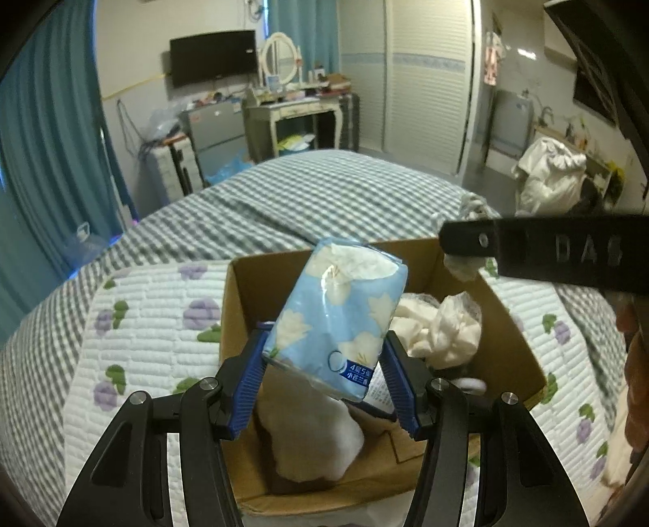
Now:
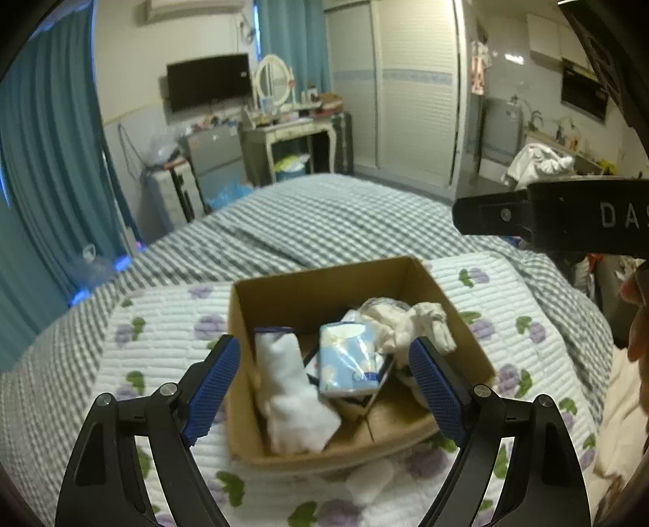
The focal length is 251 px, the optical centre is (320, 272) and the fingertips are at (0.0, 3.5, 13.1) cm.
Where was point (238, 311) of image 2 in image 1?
[235, 295]
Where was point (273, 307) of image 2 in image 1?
[277, 291]
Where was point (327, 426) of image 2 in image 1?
[349, 447]
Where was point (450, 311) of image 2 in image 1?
[492, 305]
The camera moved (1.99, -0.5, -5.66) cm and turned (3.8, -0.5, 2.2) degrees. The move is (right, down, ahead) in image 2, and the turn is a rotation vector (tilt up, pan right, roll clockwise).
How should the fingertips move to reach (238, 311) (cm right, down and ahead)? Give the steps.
In image 1: (235, 295)
Lens distortion: small
Without the rotation = (235, 295) rotated by (-3.8, 0.5, -2.2) degrees = (238, 315)
Shift in y = 315 - 311 = 4 px, too small to triangulate
Depth by eye ~ 25.5 cm
Right of the camera ~ -8.7 cm
Down from the camera ~ 4.2 cm
Offset = (right, down, depth) - fingertips = (-8.7, 4.2, 25.5) - (0.0, 3.5, 13.1) = (-8.7, 0.7, 12.4) cm
Would closing now pinch that exact spot? no
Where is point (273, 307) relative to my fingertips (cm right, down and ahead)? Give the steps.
In image 1: (277, 291)
Lens distortion: small
Without the rotation = (277, 291) rotated by (-3.8, 0.5, -2.2) degrees = (280, 309)
Shift in x = 280 - 273 = 7 px, too small to triangulate
Depth by eye ~ 28.5 cm
Right of the camera = (x - centre x) * depth / focal length = (273 - 320) * 28.5 / 251 = -5.3 cm
Down from the camera = (y - centre y) * depth / focal length = (307 - 272) * 28.5 / 251 = 4.0 cm
Offset = (right, down, depth) - fingertips = (-5.3, 4.0, 28.5) - (0.0, 3.5, 13.1) = (-5.3, 0.5, 15.4) cm
Would closing now pinch that exact spot? no
